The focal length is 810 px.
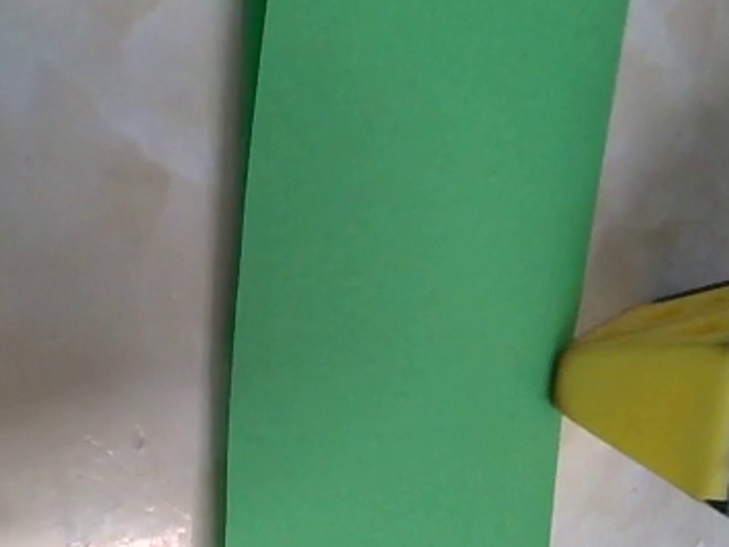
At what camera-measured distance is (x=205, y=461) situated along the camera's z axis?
4.80 inches

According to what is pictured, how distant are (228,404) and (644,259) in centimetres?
12.5

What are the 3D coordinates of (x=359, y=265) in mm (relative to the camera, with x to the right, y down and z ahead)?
(-1, -1, 139)

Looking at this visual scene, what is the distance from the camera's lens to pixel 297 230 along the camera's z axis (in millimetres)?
129

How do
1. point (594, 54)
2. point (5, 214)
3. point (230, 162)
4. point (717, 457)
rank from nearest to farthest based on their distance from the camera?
1. point (5, 214)
2. point (230, 162)
3. point (717, 457)
4. point (594, 54)

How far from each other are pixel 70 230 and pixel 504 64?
3.64 inches

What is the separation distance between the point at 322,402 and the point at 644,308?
10.2 cm

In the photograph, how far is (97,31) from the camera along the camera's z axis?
0.102 m

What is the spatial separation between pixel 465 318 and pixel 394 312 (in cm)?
2.1

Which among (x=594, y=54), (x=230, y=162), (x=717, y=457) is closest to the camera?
(x=230, y=162)

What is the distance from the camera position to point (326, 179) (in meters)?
0.132

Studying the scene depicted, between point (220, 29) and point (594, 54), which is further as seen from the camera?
point (594, 54)

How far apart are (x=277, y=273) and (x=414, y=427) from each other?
4.6 cm

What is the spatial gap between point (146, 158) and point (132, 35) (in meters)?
0.016

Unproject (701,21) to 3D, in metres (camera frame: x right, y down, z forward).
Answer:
(0.082, -0.061, 0.210)

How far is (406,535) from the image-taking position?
0.516 ft

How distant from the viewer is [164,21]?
10.8 centimetres

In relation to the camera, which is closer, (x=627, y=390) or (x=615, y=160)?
(x=627, y=390)

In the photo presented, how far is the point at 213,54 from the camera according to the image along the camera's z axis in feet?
0.375

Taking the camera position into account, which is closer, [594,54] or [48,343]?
[48,343]

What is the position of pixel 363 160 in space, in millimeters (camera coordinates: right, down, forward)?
(0, -19, 137)

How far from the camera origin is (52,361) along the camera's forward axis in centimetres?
10.2

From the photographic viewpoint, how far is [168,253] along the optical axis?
11.3cm
